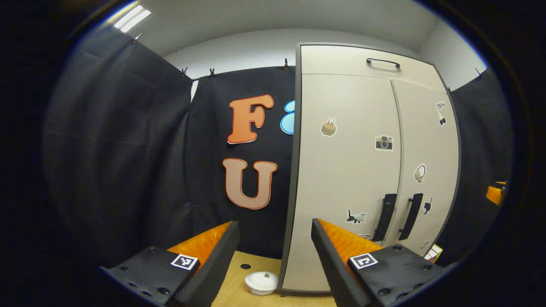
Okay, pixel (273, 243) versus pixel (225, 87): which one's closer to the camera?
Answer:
pixel (273, 243)
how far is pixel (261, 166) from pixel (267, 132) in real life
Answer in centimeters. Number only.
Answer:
21.3
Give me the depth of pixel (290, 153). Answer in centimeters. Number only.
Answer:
81.7
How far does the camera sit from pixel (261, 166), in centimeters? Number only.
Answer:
84.8
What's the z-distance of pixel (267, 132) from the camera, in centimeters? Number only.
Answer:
85.5
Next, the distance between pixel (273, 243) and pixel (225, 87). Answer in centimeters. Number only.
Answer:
119.7
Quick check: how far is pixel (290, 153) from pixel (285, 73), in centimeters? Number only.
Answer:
57.0
